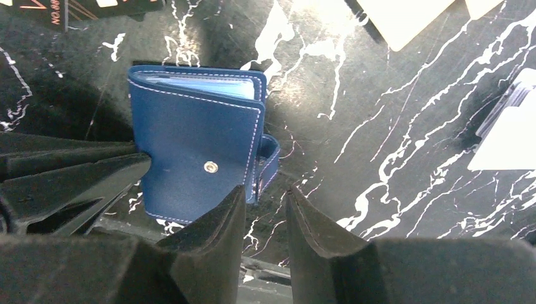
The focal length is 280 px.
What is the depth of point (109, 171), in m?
0.145
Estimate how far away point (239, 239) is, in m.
0.128
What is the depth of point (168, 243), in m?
0.073
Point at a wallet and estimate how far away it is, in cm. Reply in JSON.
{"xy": [198, 104], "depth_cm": 14.8}
